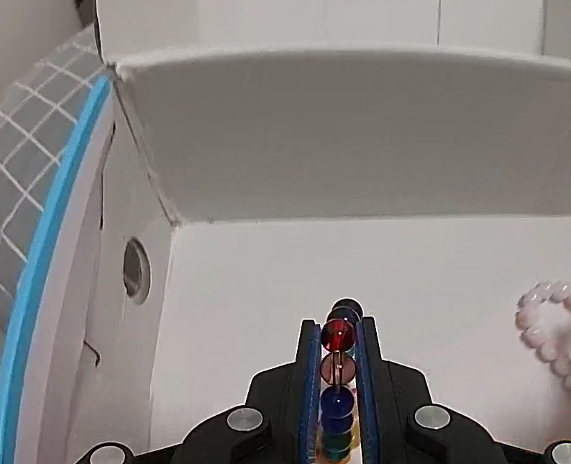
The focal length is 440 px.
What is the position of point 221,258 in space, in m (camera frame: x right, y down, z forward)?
(-0.039, 0.016, 0.264)

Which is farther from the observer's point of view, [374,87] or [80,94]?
[80,94]

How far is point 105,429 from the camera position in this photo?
163 millimetres

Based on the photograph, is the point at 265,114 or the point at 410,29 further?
the point at 410,29

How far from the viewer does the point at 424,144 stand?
0.725 feet

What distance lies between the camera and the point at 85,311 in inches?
6.06

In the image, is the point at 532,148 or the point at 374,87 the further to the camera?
the point at 532,148

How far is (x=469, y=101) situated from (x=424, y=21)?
22.8 centimetres

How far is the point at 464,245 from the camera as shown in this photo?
10.15 inches

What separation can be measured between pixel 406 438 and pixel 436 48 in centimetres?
16.6

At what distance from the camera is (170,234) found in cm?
27.1

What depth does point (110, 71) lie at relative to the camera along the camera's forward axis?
18.2 cm

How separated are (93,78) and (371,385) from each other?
0.39m

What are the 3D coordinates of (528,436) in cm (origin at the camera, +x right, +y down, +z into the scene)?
(12.4, 10.8, 18.8)

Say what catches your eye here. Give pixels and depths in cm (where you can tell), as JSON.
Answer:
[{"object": "pink bead bracelet", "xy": [569, 334]}, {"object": "open white cardboard box", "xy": [411, 133], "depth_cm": 21.6}]

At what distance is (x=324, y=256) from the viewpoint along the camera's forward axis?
0.855ft

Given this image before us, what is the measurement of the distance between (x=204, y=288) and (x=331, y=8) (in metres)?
0.28

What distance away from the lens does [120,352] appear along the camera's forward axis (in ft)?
0.62
